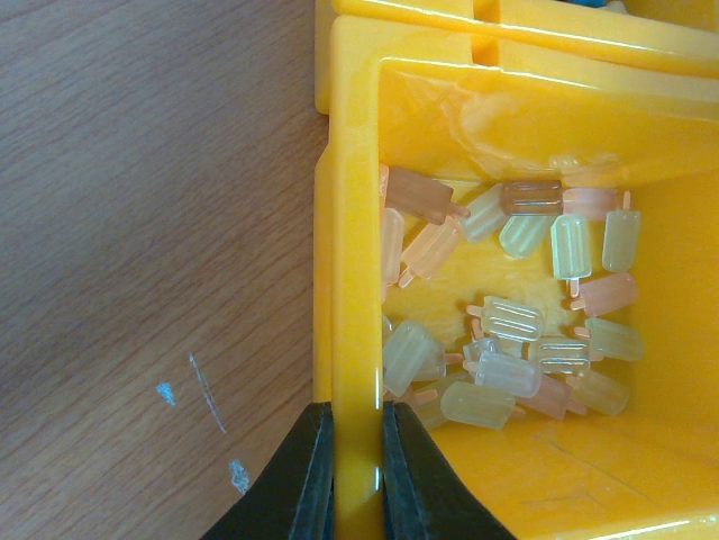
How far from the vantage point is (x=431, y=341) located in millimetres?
162

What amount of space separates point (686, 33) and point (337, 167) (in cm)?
10.7

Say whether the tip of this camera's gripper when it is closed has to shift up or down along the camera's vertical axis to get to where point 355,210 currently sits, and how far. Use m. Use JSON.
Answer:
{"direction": "up", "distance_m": 0.047}

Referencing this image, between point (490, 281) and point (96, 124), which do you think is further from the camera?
point (490, 281)

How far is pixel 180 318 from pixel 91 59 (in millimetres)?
93

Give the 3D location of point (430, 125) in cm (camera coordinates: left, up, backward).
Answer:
(-2.3, 4.4, -13.1)

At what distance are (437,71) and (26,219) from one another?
0.437 ft

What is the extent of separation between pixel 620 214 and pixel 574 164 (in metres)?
0.04

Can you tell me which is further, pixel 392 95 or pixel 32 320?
pixel 32 320

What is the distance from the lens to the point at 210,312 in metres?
0.15

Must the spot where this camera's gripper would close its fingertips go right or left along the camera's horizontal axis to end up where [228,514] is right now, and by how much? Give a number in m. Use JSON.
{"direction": "left", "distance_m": 0.016}

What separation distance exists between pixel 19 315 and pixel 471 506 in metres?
0.15

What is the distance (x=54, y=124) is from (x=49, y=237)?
1.49 inches

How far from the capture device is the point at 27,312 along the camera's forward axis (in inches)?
5.41

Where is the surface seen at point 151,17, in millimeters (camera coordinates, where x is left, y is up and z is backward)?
(72, 90, -154)

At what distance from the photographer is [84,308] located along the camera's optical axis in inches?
5.58

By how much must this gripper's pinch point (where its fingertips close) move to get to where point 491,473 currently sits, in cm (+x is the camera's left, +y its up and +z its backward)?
(-4.1, -2.8, -4.0)

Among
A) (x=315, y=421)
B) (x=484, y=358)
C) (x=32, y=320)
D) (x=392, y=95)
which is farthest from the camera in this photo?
(x=484, y=358)

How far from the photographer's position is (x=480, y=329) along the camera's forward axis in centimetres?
17.0

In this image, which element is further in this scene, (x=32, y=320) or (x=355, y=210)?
(x=32, y=320)

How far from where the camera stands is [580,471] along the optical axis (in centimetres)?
13.6

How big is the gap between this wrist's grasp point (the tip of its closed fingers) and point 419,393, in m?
0.07

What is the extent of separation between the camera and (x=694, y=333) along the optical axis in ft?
0.55

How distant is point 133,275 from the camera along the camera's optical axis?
0.481ft

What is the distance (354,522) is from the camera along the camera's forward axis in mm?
82

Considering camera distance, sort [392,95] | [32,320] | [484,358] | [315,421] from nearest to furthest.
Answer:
[315,421] < [392,95] < [32,320] < [484,358]

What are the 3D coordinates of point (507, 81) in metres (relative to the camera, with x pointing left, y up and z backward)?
(-0.038, 0.047, -0.108)
